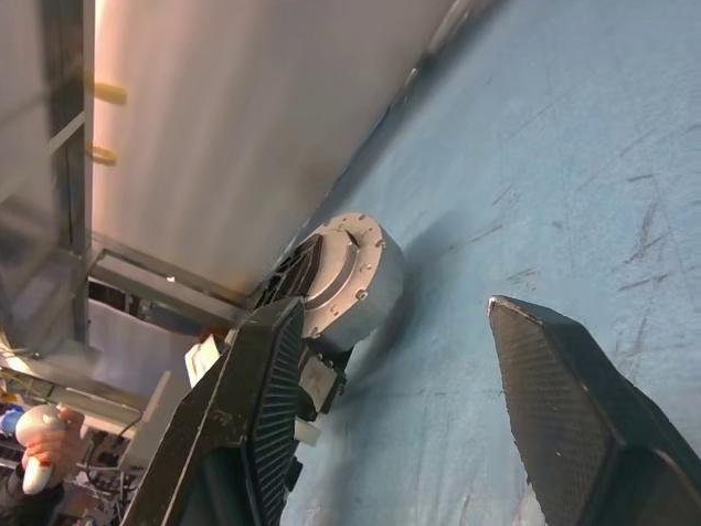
**Question:** Could you estimate how far the spot at pixel [417, 385] is from the camera?
**Answer:** 240 mm

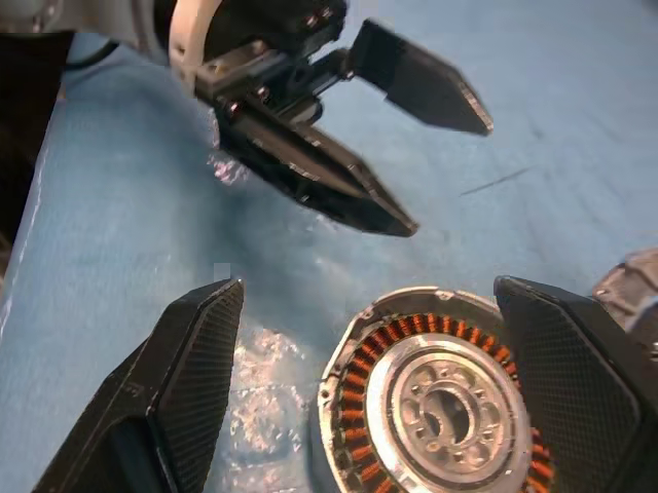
**Question:** Could you estimate how far the spot at pixel [445, 402] is from the camera?
**Answer:** 140 mm

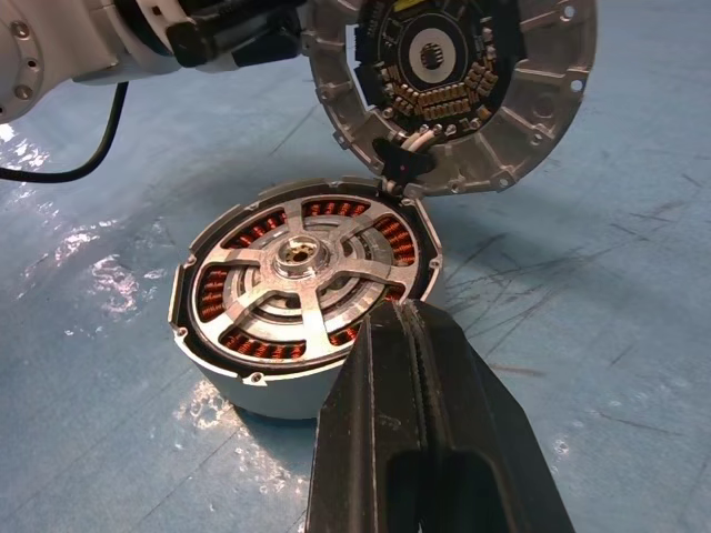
**Question:** Could you estimate how far the spot at pixel [642, 153] is from the camera?
**Answer:** 200 mm

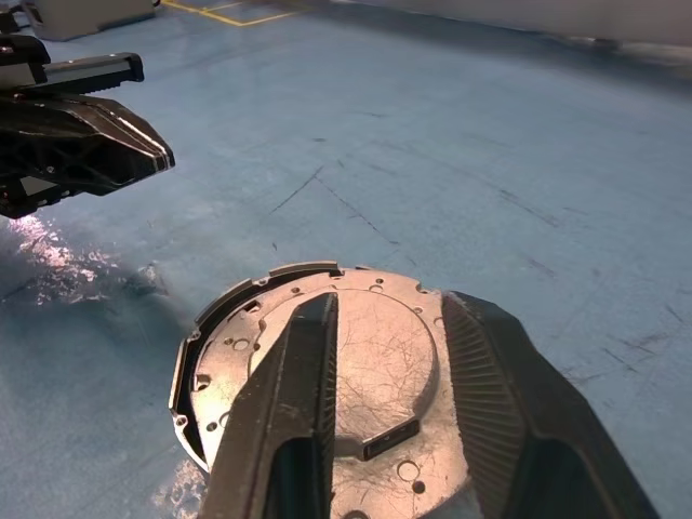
**Question:** Could you estimate how far the spot at pixel [523, 83] is from the camera?
**Answer:** 411 mm

